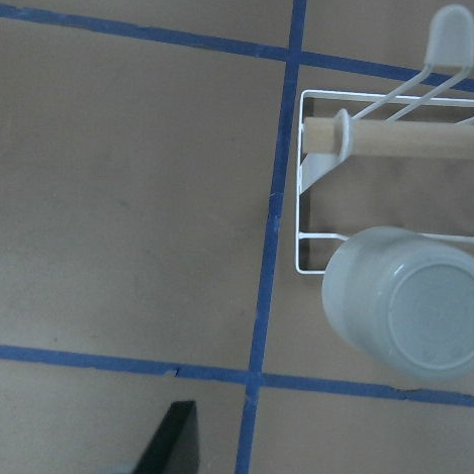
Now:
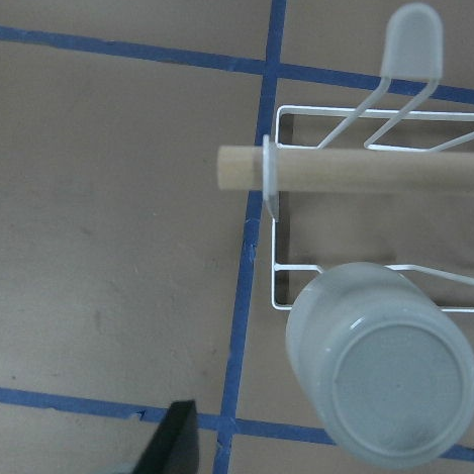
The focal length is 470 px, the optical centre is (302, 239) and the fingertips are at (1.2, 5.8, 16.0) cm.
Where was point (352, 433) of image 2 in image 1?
[403, 351]
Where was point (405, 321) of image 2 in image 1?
[445, 262]
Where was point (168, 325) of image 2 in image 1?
[200, 290]
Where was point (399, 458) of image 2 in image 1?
[440, 370]
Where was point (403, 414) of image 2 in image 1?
[443, 337]
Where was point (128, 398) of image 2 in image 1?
[164, 357]
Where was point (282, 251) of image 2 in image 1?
[304, 221]
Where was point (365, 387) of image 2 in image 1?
[413, 315]
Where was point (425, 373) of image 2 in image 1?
[460, 303]
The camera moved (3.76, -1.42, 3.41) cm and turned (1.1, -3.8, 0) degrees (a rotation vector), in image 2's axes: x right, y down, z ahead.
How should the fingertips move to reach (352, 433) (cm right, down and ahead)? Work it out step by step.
Same point in image 1: (403, 351)
Lens distortion: small
With the camera's turn undone = (403, 351) rotated by (-1.1, 3.8, 0) degrees = (437, 363)
Shift in x = 437 − 352 = 85 px
Pixels from centre = 437 − 302 = 135 px
Depth = (focal length × move right − pixels from centre × move ahead) / shift = (470 × 3.76 − 135 × 3.41) / 85 = (1767.2 − 460.35) / 85 = 1306.85 / 85 = 15.4 cm
Right of the camera = (x − centre x) × depth / focal length = (352 − 302) × 15.4 / 470 = 1.6 cm
Down from the camera = (y − centre y) × depth / focal length = (433 − 239) × 15.4 / 470 = 6.4 cm
Offset = (right, down, depth) − fingertips = (1.6, 6.4, 15.4) − (1.2, 5.8, 16.0) = (0.4, 0.6, -0.6) cm
If I closed now, would that point be between the fingertips? yes
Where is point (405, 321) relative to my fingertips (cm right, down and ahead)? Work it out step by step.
Same point in image 1: (445, 262)
Lens distortion: small
With the camera's turn undone = (445, 262) rotated by (-1.1, 3.8, 0) degrees = (480, 272)
Shift in x = 480 − 405 = 75 px
Pixels from centre = 480 − 302 = 178 px
Depth = (focal length × move right − pixels from centre × move ahead) / shift = (470 × 3.76 − 178 × 3.41) / 75 = (1767.2 − 606.98) / 75 = 1160.22 / 75 = 15.5 cm
Right of the camera = (x − centre x) × depth / focal length = (405 − 302) × 15.5 / 470 = 3.4 cm
Down from the camera = (y − centre y) × depth / focal length = (321 − 239) × 15.5 / 470 = 2.7 cm
Offset = (right, down, depth) − fingertips = (3.4, 2.7, 15.5) − (1.2, 5.8, 16.0) = (2.2, -3.1, -0.5) cm
If I closed now, would that point be between the fingertips? no
